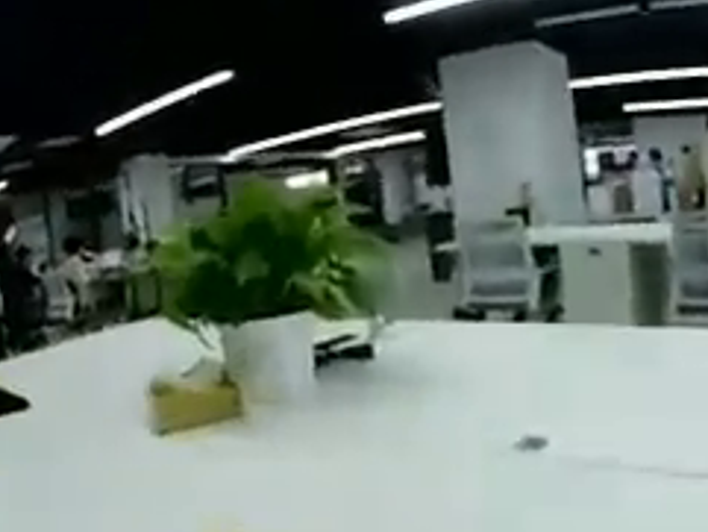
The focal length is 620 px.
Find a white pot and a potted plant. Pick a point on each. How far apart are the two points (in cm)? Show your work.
White pot: at (262, 354), depth ≈ 88.6 cm
Potted plant: at (271, 266), depth ≈ 86.5 cm
Difference across the image ≈ 12.6 cm
Depth difference = 88.6 - 86.5 = 2.1 cm
Total distance = √(difference across the image² + depth difference²) = √(12.6² + 2.1²) = 12.8 cm
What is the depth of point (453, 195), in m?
5.442
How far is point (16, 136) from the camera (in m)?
4.799
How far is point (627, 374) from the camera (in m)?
0.849
